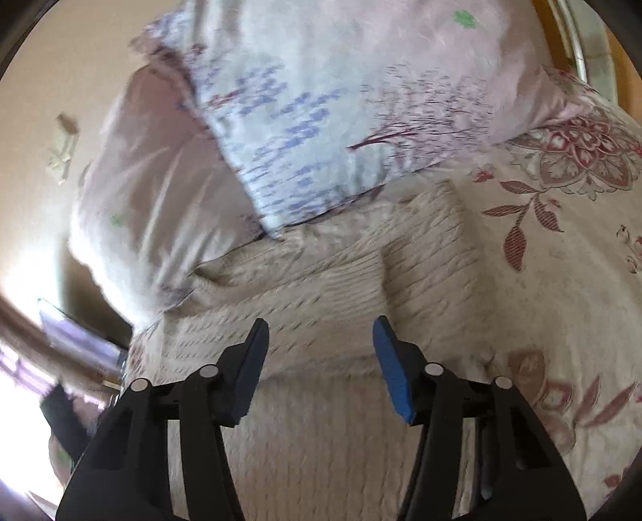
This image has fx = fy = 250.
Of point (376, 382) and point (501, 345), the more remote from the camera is point (376, 382).
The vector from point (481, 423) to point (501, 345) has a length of 9 cm.
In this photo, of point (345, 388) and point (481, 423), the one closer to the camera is point (481, 423).
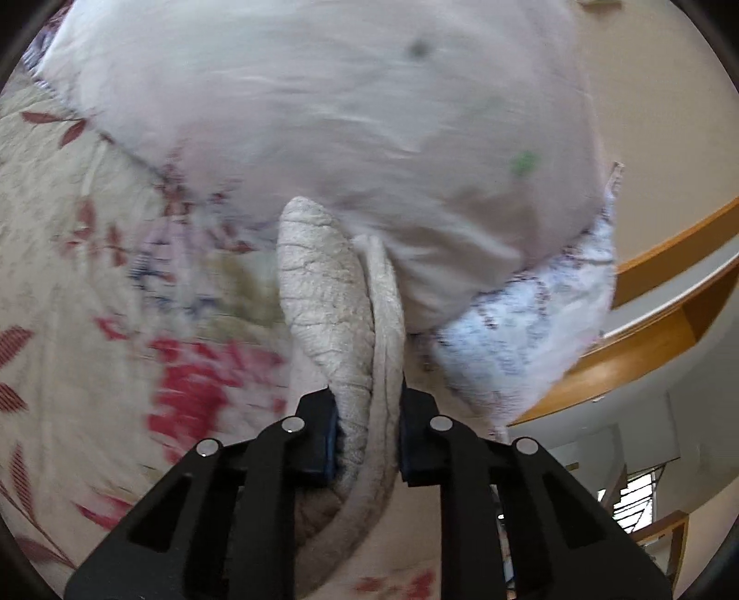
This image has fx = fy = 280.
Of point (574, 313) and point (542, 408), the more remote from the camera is point (542, 408).
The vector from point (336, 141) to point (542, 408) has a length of 193 cm.
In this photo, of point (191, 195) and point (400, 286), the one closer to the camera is point (191, 195).
